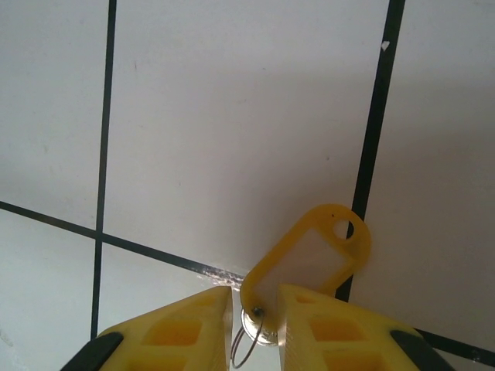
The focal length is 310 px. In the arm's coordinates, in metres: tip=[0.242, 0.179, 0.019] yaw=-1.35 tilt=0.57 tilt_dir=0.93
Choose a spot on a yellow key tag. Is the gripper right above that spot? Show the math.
Yellow key tag: pixel (302, 260)
Where the gripper would land: (263, 291)
Gap right in the image ≈ 0.013 m
Gap up in the image ≈ 0.011 m
Image right, in the arm's axes = (cos(yaw), sin(yaw)) = (cos(-1.35), sin(-1.35)) = (0.219, -0.976)
Image up, in the arm's axes = (-sin(yaw), cos(yaw)) = (0.976, 0.219)
Move = gap right · image right + gap up · image up = 0.013 · (0.219, -0.976) + 0.011 · (0.976, 0.219) = (0.014, -0.010) m
Goal = tip + move = (0.242, 0.179) + (0.014, -0.010) = (0.256, 0.169) m
Distance to move = √(0.014² + (-0.010)²) = 0.017 m
Lined up (within 0.02 m)? 0.017 < 0.02, so yes
